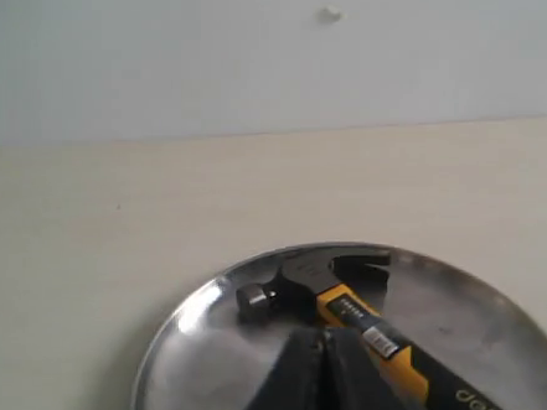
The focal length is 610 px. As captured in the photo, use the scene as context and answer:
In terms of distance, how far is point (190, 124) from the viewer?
0.622m

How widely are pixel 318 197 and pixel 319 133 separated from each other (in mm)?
121

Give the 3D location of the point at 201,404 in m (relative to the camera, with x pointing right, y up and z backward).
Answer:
(-0.042, -0.117, -0.363)

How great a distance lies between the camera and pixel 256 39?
576 mm

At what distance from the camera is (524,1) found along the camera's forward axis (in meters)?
0.590

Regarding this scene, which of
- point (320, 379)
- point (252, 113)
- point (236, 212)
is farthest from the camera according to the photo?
point (252, 113)

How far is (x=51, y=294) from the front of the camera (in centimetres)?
44.6

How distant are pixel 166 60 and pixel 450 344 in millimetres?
361

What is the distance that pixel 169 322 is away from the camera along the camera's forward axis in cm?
39.6

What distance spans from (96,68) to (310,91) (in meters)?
0.203

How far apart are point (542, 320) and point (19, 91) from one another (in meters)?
0.484

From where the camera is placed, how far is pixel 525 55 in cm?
62.6

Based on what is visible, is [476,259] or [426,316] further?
[476,259]

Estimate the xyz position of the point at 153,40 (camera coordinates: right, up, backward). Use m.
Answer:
(-0.108, 0.149, -0.563)

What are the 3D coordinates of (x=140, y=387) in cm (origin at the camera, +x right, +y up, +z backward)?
(-7.6, -10.5, -36.1)

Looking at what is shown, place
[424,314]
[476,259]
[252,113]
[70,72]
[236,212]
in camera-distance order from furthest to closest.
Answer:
[252,113]
[70,72]
[236,212]
[476,259]
[424,314]

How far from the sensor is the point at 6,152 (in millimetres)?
606

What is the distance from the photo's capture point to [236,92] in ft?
1.992

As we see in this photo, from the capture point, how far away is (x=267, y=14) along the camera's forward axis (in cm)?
56.3

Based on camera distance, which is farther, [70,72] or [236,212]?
[70,72]

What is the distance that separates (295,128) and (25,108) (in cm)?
25.7

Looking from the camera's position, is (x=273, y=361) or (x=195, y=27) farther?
(x=195, y=27)

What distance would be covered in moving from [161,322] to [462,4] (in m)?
0.408
